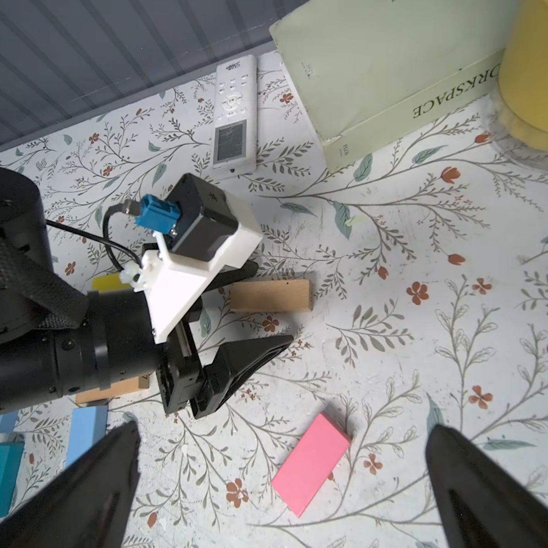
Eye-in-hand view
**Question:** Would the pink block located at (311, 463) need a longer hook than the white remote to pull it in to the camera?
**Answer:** no

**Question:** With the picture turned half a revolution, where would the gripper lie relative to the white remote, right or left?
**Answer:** left

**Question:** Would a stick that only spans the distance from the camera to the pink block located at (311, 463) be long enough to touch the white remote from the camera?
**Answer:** no

